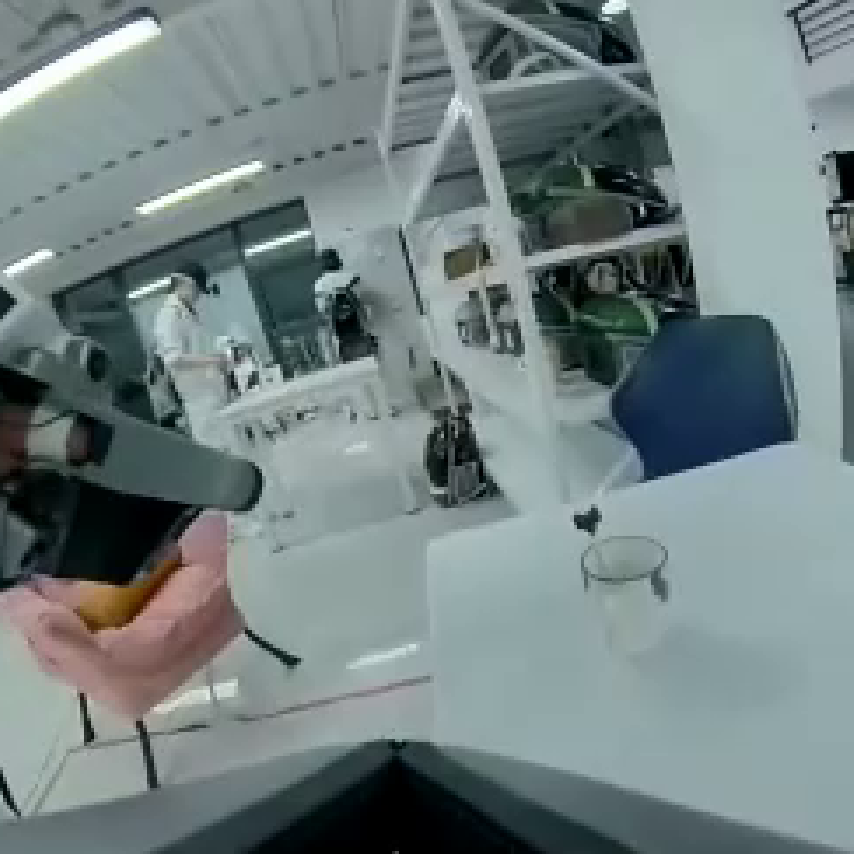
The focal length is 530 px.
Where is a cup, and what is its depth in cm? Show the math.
Location: (621, 568)
Edges: (624, 537), (624, 656)
Apparent span = 656 - 537 = 119 px
Real span: about 11.1 cm
Distance from the camera = focal length * real span / apparent span = 530 * 11.1 / 119 = 49.4 cm
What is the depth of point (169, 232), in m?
4.758
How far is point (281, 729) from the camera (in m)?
1.493
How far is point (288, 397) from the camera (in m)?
2.476
